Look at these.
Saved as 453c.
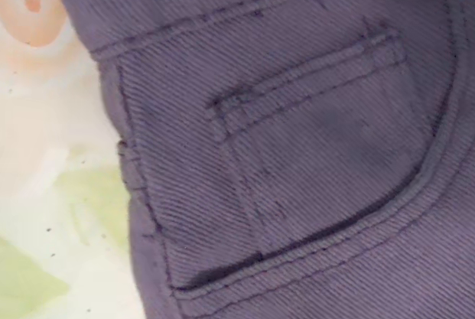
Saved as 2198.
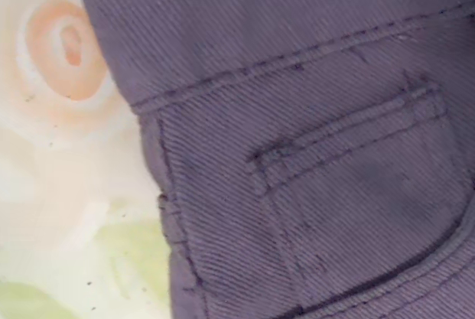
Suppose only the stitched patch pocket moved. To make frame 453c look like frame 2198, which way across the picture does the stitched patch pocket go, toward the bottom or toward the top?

toward the bottom

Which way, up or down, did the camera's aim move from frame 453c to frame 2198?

up

